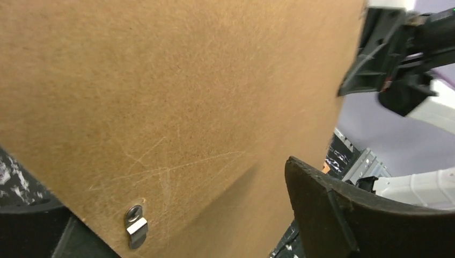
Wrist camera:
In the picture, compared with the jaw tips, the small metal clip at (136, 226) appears lower.
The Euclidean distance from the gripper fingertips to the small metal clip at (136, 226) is 69 millimetres.
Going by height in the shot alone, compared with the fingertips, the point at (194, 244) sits lower.
